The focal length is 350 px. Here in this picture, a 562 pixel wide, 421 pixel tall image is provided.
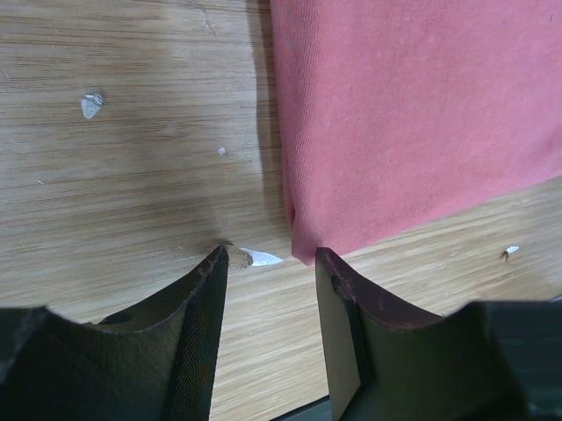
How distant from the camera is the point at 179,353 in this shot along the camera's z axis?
6.9 centimetres

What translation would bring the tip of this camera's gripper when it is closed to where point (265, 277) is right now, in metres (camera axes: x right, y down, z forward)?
(-0.005, 0.014, 0.020)

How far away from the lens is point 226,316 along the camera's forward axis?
0.169 meters

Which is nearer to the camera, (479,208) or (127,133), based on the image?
(127,133)

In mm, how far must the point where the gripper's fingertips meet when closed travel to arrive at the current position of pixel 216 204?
33

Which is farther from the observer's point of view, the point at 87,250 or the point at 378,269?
the point at 378,269

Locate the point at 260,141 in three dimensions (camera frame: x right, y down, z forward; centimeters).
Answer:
(-0.8, -2.7, 13.3)

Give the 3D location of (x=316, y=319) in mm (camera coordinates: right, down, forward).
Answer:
(20, 63, 202)

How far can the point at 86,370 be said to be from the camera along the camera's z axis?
0.136 ft

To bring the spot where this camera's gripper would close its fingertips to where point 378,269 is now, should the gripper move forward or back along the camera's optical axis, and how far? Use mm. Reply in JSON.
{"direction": "forward", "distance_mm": 56}

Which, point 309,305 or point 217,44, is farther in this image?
point 309,305

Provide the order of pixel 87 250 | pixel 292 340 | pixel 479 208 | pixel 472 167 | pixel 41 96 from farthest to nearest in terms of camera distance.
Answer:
pixel 479 208, pixel 292 340, pixel 472 167, pixel 87 250, pixel 41 96

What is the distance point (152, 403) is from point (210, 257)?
69mm

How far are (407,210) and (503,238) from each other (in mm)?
137

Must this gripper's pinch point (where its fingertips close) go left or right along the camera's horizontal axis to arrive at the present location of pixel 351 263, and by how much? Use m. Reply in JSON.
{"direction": "right", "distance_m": 0.042}

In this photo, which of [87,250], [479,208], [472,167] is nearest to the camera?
[87,250]

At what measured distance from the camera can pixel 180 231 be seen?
137 millimetres

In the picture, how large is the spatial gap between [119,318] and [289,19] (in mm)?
98

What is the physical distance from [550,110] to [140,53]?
20.5cm

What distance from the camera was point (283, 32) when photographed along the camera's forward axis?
0.110 metres

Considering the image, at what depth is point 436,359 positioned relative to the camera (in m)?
0.044

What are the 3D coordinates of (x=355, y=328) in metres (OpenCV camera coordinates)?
(0.016, 0.025, 0.074)

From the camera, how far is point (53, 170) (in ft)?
0.352

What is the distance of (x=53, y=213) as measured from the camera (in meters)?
0.113

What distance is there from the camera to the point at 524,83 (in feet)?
0.543
